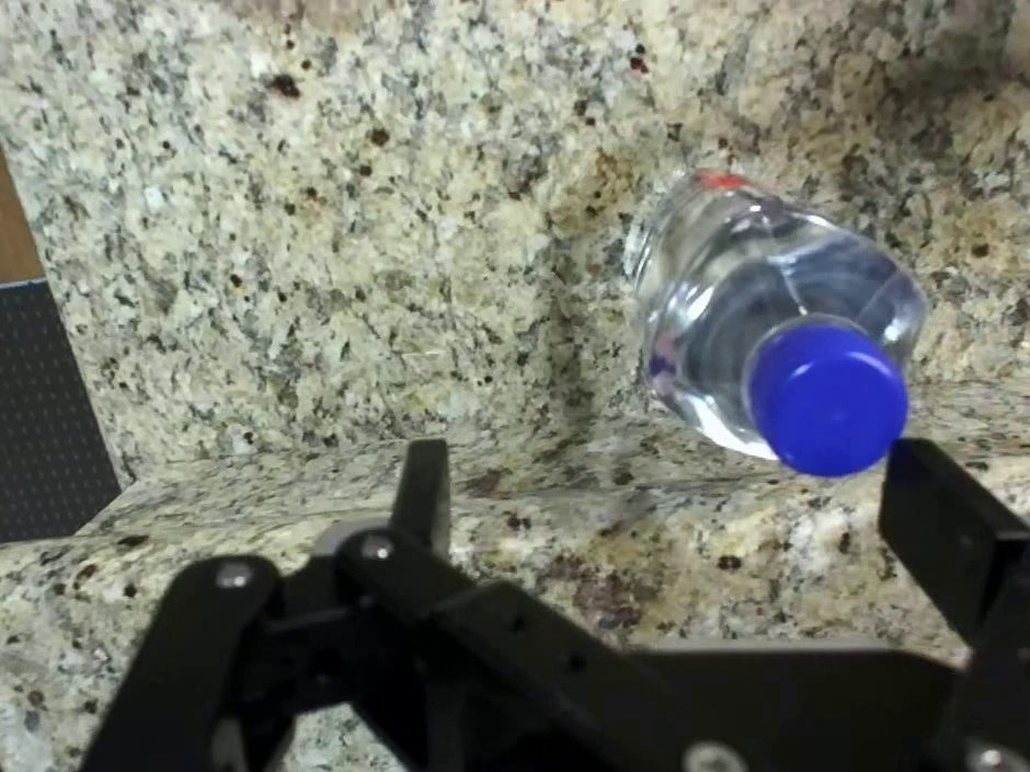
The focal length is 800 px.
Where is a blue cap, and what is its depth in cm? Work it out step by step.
Location: (830, 399)
Endpoints: (770, 339), (879, 459)
Size in pixels = √((879 - 770)² + (459 - 339)²) = 162 px
Real size ≈ 3.3 cm
Distance from the camera = focal length × real size / size in pixels = 800 × 3.3 / 162 = 16.3 cm
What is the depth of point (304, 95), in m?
0.32
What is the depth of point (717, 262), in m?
0.20
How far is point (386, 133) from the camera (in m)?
0.33
